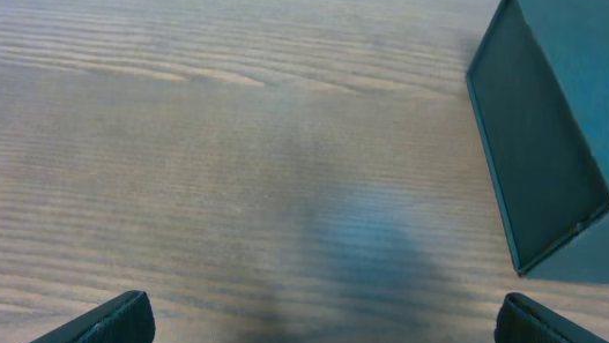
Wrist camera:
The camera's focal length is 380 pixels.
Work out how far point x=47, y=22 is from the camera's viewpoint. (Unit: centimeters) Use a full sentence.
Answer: From the lens, point x=47, y=22 is about 33.9 cm away.
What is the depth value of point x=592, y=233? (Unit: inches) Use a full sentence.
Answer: The z-distance from the camera to point x=592, y=233 is 6.6 in.
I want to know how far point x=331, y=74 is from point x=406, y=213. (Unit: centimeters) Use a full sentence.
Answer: The real-world distance between point x=331, y=74 and point x=406, y=213 is approximately 13.9 cm.
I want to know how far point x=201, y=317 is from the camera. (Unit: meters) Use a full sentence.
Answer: The camera sees point x=201, y=317 at a depth of 0.194 m.
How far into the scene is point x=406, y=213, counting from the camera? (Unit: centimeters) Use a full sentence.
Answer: The distance from the camera to point x=406, y=213 is 23.6 cm.
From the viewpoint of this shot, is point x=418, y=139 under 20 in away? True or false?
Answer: True
